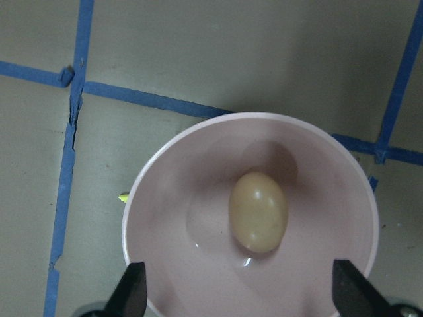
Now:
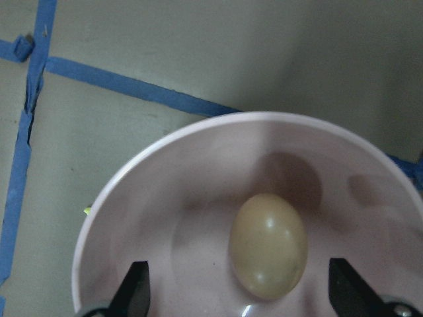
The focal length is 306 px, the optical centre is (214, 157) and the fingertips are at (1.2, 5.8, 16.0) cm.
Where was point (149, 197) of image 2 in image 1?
[168, 182]
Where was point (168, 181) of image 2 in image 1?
[182, 168]
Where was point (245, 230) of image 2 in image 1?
[240, 202]
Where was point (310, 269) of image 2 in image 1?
[291, 228]
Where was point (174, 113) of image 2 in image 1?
[182, 117]
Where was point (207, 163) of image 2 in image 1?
[209, 153]
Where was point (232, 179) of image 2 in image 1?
[229, 163]
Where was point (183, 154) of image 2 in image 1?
[191, 148]
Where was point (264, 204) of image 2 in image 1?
[253, 181]
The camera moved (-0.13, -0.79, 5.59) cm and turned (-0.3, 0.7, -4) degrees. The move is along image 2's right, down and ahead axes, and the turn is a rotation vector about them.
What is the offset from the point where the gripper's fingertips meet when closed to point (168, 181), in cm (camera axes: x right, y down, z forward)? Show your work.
Same point in image 1: (182, 168)
Lens distortion: small
Without the rotation = (182, 168) rotated by (0.3, -0.7, 4) degrees = (178, 164)
Parallax in y = 164 - 181 = -17 px
Pixels from centre = 164 - 157 = 7 px
Depth = (focal length * move down - pixels from centre * move ahead) / parallax = (306 * (-0.79) - 7 * 5.59) / (-17) = (-241.74 - 39.13) / (-17) = -280.87 / (-17) = 16.5 cm
Right of the camera = (x - centre x) * depth / focal length = (168 - 214) * 16.5 / 306 = -2.5 cm
Down from the camera = (y - centre y) * depth / focal length = (181 - 157) * 16.5 / 306 = 1.3 cm
From the fingertips = (right, down, depth) - fingertips = (-2.5, 1.3, 16.5) - (1.2, 5.8, 16.0) = (-3.7, -4.5, 0.5) cm
Between the fingers? no
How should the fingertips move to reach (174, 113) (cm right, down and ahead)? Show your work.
Same point in image 1: (182, 117)
Lens distortion: small
Without the rotation = (182, 117) rotated by (0.3, -0.7, 4) degrees = (181, 113)
Parallax in x = 181 - 174 = 7 px, too small to triangulate
Depth by eye ≈ 18.1 cm
Right of the camera = (x - centre x) * depth / focal length = (174 - 214) * 18.1 / 306 = -2.4 cm
Down from the camera = (y - centre y) * depth / focal length = (113 - 157) * 18.1 / 306 = -2.6 cm
From the fingertips = (right, down, depth) - fingertips = (-2.4, -2.6, 18.1) - (1.2, 5.8, 16.0) = (-3.6, -8.4, 2.1) cm
Between the fingers? no
